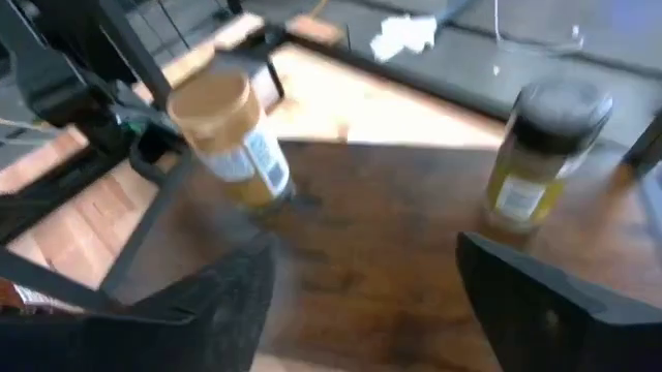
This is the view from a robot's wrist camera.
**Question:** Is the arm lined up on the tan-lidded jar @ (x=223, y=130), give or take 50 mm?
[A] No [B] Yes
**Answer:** [A] No

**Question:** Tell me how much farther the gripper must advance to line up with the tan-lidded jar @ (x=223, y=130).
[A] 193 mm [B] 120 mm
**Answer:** [B] 120 mm

